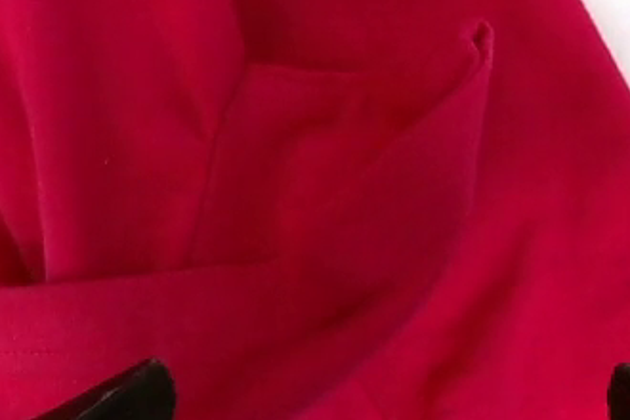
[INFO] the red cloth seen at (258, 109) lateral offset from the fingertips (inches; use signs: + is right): -1.2
